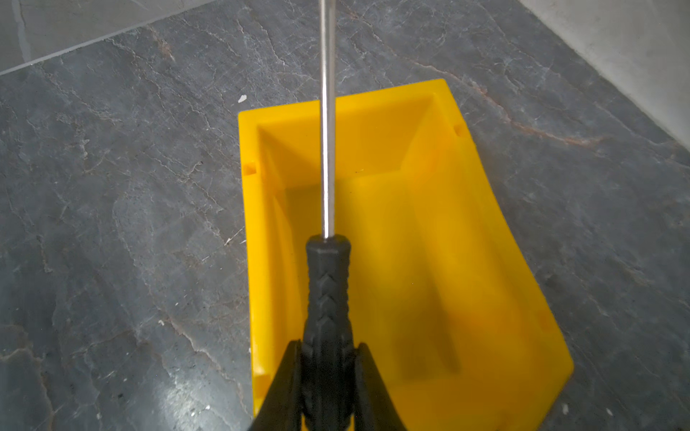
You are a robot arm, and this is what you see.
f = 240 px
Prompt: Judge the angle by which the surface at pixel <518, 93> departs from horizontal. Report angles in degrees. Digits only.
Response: 0

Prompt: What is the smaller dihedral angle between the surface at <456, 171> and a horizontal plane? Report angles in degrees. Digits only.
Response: 88

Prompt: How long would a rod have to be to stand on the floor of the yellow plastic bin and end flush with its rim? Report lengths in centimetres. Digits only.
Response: 8

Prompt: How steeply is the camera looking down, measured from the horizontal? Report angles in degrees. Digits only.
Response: 71

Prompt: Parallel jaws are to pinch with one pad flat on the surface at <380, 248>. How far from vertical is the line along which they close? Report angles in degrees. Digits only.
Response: 1

